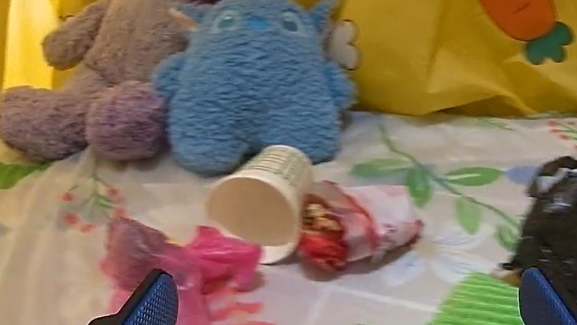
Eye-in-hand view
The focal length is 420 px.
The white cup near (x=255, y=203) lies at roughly 27 cm from the camera.
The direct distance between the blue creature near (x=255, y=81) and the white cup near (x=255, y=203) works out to 15 cm.
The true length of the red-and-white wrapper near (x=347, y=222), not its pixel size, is 8 cm.
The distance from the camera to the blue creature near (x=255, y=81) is 37 cm.
